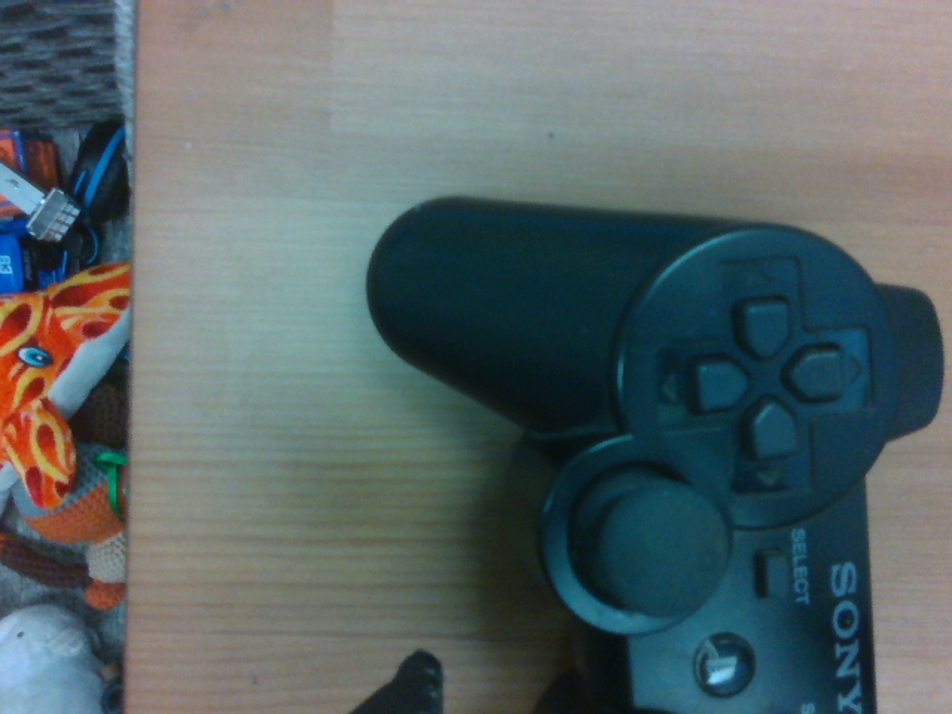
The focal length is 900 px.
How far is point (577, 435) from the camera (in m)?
0.135
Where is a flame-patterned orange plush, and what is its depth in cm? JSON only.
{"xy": [64, 333], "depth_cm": 55.4}
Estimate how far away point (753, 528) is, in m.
0.136
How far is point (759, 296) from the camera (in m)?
0.132
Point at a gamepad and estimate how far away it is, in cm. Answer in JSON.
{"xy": [708, 378], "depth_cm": 12.9}
